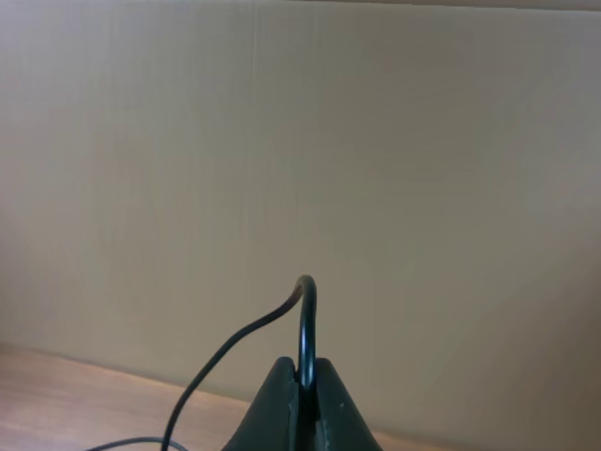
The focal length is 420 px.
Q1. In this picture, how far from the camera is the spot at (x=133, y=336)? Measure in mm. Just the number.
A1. 897

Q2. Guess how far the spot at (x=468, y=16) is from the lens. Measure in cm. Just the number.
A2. 55

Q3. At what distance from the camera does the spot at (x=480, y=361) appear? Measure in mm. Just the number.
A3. 716

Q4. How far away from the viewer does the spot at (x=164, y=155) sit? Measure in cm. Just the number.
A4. 73

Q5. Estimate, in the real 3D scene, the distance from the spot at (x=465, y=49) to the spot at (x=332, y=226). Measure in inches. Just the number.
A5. 13

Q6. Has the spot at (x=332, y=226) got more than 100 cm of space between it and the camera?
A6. Nope.

